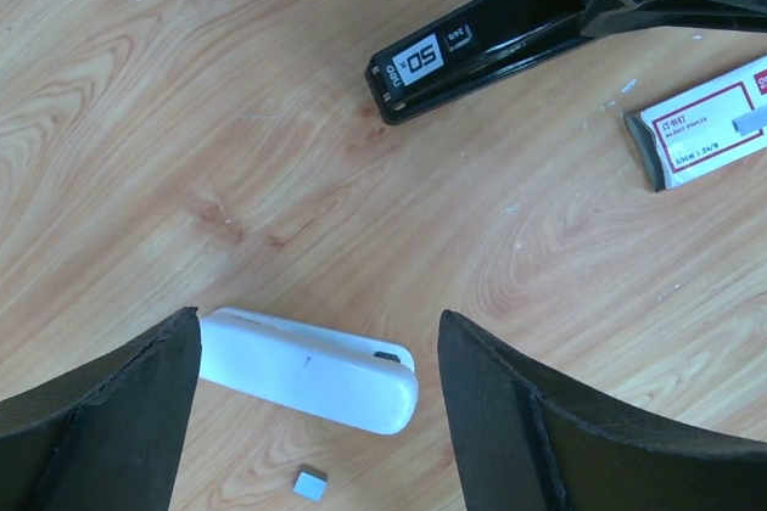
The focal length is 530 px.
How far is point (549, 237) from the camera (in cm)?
25.9
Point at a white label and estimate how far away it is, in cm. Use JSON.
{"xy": [418, 60], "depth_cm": 21.9}
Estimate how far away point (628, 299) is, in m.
0.259
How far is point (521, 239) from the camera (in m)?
0.259
